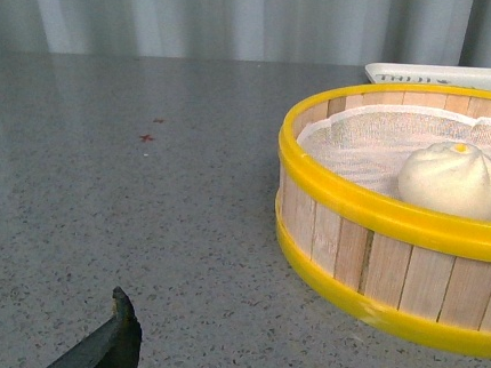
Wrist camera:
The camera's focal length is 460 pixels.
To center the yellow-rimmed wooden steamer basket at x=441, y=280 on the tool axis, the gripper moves 5.8 cm right and 4.6 cm down.
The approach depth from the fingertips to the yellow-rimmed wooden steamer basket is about 8.0 cm.
